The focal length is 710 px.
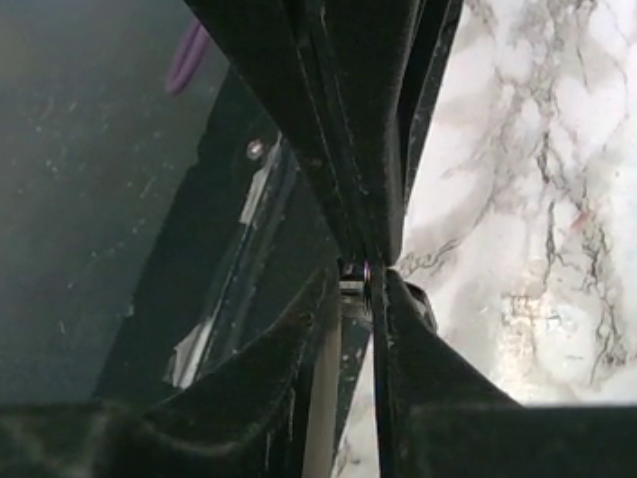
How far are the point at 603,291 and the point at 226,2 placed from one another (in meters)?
0.254

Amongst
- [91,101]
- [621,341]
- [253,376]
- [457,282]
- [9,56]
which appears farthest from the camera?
[9,56]

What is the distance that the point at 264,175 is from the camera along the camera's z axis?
42.2 cm

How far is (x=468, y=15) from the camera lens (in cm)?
41.2

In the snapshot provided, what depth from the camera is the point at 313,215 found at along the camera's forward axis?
0.394 m

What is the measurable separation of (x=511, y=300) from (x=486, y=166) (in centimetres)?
7.6

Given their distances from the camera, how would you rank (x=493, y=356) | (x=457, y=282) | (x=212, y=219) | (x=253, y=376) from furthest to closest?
(x=212, y=219) → (x=457, y=282) → (x=493, y=356) → (x=253, y=376)

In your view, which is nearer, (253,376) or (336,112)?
(253,376)

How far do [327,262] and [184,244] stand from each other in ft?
0.318

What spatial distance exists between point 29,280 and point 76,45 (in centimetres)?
21.0

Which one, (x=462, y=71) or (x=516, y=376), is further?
(x=462, y=71)

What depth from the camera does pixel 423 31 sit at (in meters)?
0.141

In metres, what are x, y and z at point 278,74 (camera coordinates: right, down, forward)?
(-0.006, -0.025, 0.108)

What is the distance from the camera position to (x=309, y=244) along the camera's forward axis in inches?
15.20

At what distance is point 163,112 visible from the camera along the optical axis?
491 mm

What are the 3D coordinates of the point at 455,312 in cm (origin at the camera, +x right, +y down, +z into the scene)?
(6.5, 3.5, 33.1)

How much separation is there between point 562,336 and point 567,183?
0.254 ft

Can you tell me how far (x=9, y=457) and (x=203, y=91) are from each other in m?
0.465

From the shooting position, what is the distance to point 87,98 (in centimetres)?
53.9

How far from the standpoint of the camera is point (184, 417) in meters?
0.080

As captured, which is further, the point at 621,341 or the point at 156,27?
the point at 156,27

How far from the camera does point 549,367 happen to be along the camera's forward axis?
0.300 m

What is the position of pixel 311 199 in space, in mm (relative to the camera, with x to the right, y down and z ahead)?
(-3, -23, 401)
